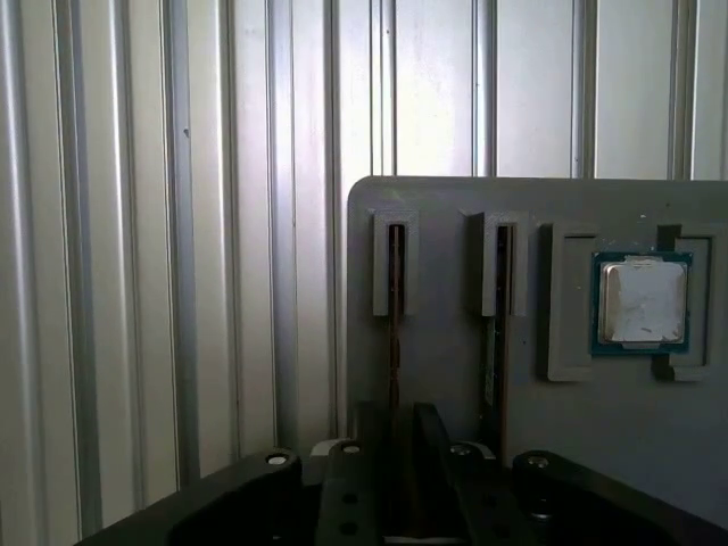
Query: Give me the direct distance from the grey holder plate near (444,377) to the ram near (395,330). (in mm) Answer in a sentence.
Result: From the grey holder plate near (444,377) to the ram near (395,330) it is 33 mm.
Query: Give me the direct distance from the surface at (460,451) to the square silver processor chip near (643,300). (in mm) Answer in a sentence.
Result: From the surface at (460,451) to the square silver processor chip near (643,300) it is 95 mm.
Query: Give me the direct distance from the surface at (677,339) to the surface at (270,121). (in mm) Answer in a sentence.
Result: From the surface at (677,339) to the surface at (270,121) it is 171 mm.
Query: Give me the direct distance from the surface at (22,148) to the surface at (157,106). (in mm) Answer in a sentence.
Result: From the surface at (22,148) to the surface at (157,106) it is 54 mm.
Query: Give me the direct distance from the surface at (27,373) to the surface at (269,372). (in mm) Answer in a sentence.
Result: From the surface at (27,373) to the surface at (269,372) it is 95 mm.
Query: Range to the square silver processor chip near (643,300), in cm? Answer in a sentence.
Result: The z-distance from the camera to the square silver processor chip near (643,300) is 15.9 cm.
